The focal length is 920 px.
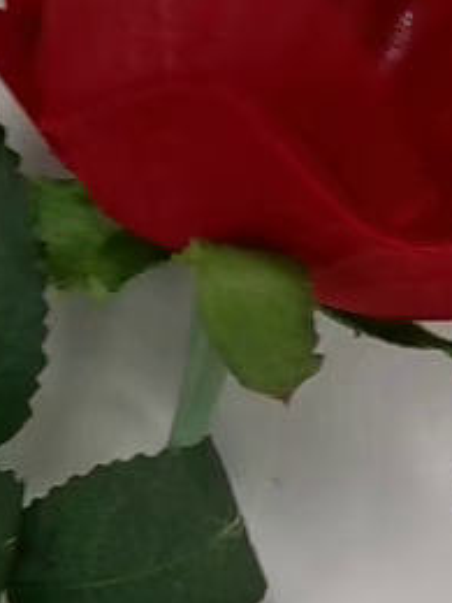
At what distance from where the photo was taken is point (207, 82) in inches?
2.92

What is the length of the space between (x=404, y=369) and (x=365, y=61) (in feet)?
0.24

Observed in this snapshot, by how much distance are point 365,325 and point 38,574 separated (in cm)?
5.4

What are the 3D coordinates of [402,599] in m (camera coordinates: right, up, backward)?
(0.028, -0.048, -0.141)

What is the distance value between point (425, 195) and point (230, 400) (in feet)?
0.22

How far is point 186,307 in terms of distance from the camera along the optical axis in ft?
0.46

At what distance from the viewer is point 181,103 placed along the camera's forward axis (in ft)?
0.25

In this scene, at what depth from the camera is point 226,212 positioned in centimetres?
8.0

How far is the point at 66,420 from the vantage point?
0.459 feet

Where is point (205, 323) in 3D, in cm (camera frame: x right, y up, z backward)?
(-0.2, -0.2, -8.1)

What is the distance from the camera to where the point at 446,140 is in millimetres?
76

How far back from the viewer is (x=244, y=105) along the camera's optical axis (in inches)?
2.90

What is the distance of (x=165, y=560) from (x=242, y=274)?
5.4 centimetres

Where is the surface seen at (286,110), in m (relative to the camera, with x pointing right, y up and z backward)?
(0.005, 0.015, -0.075)

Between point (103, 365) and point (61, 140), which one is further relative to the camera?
point (103, 365)

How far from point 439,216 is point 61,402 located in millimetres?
77

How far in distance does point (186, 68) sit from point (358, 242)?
0.02 metres

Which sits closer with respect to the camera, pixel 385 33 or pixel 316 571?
pixel 385 33

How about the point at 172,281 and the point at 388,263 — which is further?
the point at 172,281

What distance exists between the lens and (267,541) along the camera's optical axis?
0.462 feet

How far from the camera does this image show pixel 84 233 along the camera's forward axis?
0.11 m
